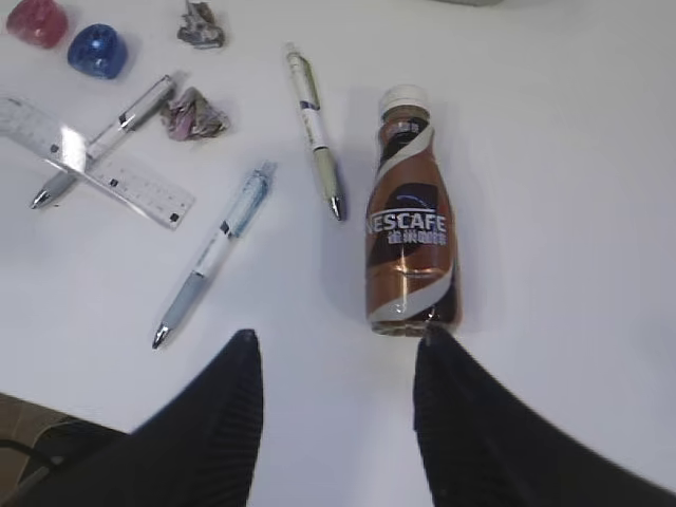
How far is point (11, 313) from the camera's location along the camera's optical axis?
35.9 centimetres

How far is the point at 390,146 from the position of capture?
33.9cm

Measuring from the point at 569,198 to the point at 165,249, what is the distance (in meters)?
0.286

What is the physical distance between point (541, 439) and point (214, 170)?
0.339m

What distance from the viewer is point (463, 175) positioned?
372 millimetres

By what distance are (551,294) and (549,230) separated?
1.73 inches

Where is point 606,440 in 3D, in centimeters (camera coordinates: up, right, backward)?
(-12.7, 16.3, -31.9)

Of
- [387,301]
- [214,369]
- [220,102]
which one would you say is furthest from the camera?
[220,102]

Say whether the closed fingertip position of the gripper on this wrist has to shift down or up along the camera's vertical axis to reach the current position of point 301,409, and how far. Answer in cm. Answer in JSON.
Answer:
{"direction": "down", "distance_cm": 8.7}

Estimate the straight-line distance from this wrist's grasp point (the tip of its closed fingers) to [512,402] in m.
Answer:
0.046

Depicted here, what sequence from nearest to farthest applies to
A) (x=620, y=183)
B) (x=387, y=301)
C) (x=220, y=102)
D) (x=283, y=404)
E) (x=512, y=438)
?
(x=512, y=438)
(x=387, y=301)
(x=283, y=404)
(x=620, y=183)
(x=220, y=102)

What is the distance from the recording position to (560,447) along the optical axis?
2.84 inches

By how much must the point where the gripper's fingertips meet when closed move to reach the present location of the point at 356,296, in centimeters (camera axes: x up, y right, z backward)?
(-1.7, 1.2, -23.0)

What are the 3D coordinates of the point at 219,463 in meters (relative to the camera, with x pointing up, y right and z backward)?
(-0.037, -0.019, -0.083)

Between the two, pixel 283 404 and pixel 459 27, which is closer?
pixel 283 404

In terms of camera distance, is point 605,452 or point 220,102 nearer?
point 605,452

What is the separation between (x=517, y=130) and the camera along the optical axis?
1.248 ft

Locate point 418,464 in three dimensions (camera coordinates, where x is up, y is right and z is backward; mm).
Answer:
(-142, 48, -321)

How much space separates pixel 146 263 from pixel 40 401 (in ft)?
0.360

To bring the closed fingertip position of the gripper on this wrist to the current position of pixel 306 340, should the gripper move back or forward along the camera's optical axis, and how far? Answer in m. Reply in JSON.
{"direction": "forward", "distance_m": 0.223}

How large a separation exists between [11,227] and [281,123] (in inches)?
8.20

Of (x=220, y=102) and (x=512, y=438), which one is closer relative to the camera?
(x=512, y=438)

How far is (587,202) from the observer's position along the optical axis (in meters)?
0.362

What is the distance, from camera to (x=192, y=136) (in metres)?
0.382

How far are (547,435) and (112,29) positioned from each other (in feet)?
1.402

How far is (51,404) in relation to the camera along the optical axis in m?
0.341

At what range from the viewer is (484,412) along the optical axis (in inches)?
3.22
